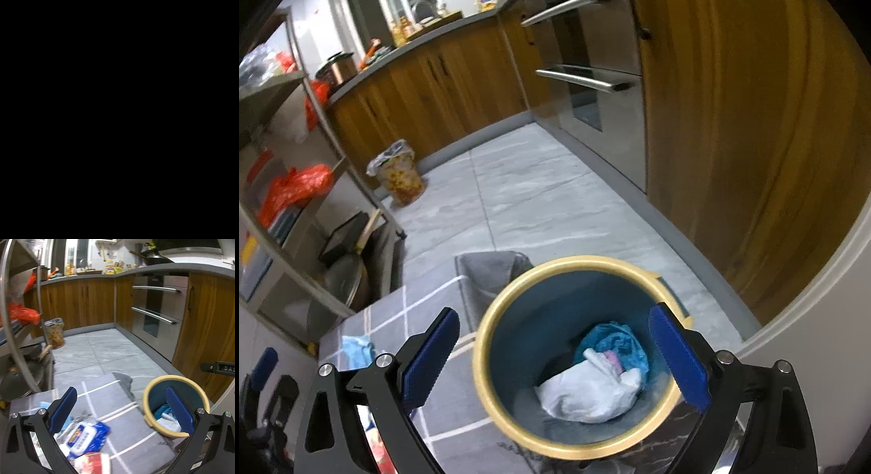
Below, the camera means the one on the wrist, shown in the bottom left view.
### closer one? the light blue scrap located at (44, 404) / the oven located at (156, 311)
The light blue scrap.

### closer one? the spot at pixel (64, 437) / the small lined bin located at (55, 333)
The spot at pixel (64, 437).

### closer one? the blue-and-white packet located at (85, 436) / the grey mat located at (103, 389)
The blue-and-white packet.

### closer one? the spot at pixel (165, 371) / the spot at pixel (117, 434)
The spot at pixel (117, 434).

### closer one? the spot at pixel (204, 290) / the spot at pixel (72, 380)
The spot at pixel (204, 290).

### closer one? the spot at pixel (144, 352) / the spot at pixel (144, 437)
The spot at pixel (144, 437).

